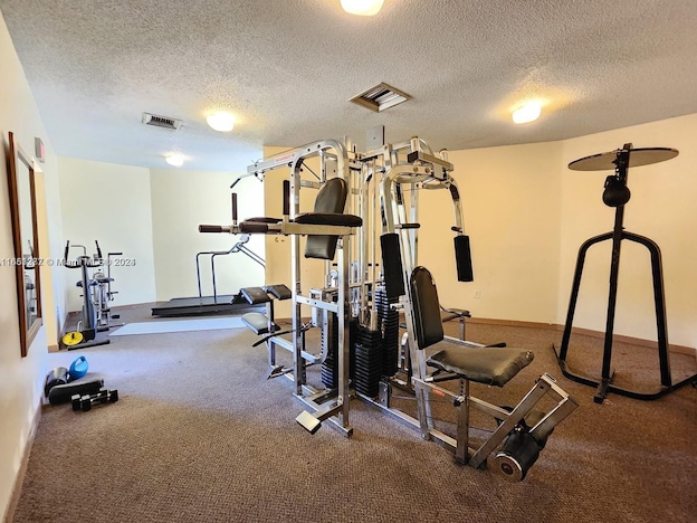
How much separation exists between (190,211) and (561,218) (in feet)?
19.5

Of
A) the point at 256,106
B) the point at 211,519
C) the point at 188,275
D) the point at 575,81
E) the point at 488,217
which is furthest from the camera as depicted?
the point at 188,275

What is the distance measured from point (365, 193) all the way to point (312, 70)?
0.95m

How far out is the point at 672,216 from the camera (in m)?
3.28

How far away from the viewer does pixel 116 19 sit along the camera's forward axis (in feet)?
5.70

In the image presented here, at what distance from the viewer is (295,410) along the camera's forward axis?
225 centimetres

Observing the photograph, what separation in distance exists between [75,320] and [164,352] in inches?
101

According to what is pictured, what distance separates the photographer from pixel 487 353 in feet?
5.35

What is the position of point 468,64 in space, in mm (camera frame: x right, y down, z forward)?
(832, -1364, 2187)

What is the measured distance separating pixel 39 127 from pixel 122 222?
2607 mm

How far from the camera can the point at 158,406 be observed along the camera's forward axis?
91.4 inches

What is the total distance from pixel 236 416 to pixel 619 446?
7.90 feet

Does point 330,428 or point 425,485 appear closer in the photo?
point 425,485

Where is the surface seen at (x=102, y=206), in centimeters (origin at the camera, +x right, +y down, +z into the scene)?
(-399, -90, 514)

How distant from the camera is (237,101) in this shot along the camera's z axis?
2759 millimetres

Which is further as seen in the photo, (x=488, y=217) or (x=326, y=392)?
(x=488, y=217)

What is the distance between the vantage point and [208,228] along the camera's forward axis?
5.05 ft

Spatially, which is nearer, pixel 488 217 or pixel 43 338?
pixel 43 338

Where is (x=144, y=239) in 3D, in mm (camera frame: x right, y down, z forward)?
(-3592, -382, 5587)

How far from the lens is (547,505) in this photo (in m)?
1.45

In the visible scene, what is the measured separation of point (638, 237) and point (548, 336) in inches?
70.8

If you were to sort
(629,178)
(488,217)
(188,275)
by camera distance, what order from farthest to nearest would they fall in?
(188,275)
(488,217)
(629,178)

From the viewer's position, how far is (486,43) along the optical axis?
1.95m
